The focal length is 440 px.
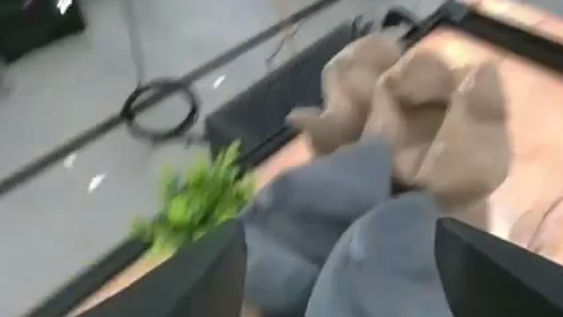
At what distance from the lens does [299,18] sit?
2.455 meters

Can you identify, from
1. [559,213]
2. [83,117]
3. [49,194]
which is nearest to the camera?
[559,213]

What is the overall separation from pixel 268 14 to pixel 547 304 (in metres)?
2.553

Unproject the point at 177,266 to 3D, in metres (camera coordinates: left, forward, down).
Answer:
(0.019, 0.080, 0.019)

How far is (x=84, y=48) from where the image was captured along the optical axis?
2250 millimetres

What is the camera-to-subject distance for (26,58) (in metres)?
2.183

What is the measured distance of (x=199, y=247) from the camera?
0.089 meters

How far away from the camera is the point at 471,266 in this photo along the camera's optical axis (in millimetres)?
85

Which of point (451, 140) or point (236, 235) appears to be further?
point (451, 140)

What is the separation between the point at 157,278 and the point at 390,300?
0.956ft

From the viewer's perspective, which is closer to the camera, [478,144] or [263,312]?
[263,312]

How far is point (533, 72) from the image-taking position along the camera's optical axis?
724 millimetres

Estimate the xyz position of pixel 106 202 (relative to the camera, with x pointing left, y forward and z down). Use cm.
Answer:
(62.8, 158.9, 15.8)

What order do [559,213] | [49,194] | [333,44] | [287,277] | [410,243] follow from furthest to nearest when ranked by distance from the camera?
[49,194] → [333,44] → [559,213] → [410,243] → [287,277]

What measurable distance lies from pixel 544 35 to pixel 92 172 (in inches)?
60.09

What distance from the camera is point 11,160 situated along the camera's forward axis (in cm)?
173.0

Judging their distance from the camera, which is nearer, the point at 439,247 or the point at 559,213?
the point at 439,247

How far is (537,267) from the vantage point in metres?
0.073

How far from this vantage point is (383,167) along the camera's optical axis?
0.355 m

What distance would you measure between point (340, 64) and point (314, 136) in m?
0.081

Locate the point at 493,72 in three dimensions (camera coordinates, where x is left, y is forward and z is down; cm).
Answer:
(-21.5, 43.5, -8.7)

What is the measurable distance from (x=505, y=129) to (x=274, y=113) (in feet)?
2.157

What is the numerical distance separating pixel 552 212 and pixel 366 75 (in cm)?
30.7
